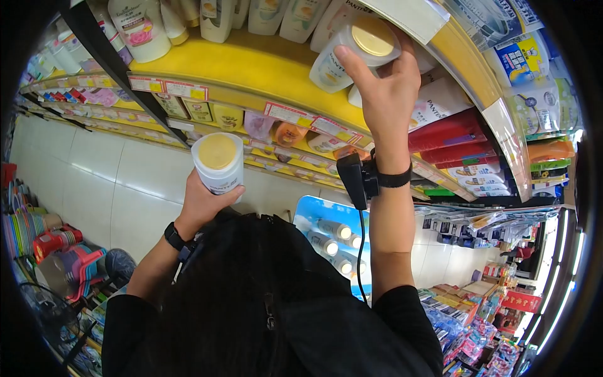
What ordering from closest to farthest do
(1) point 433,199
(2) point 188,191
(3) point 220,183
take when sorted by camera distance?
1. (3) point 220,183
2. (2) point 188,191
3. (1) point 433,199

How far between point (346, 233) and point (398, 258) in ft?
1.45

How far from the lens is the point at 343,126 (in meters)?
0.34

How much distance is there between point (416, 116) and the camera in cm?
25.8

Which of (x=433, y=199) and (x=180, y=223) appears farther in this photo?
(x=433, y=199)

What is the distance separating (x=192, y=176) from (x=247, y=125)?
257 millimetres

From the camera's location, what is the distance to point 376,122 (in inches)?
6.78

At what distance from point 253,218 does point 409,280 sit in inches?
11.35

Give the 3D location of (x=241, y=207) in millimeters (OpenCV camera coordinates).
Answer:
(-371, 156, 1289)

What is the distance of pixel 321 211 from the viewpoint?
2.914 ft

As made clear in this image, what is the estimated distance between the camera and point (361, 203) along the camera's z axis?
9.46 inches

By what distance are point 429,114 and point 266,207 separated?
1.15 meters

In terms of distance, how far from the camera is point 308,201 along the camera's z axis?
86.8cm

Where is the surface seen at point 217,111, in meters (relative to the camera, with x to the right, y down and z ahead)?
(-0.185, -0.175, 0.410)

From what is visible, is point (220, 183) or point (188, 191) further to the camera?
point (188, 191)

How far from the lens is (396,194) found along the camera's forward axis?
0.22m

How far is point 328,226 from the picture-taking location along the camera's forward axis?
0.77 m

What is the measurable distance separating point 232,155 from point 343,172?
0.434 feet

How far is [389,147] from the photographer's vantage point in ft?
0.60

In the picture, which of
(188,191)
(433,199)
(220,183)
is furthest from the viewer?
(433,199)

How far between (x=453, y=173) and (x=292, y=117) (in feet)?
1.61

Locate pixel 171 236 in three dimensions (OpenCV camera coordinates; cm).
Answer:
(-20.1, 8.3, 25.8)
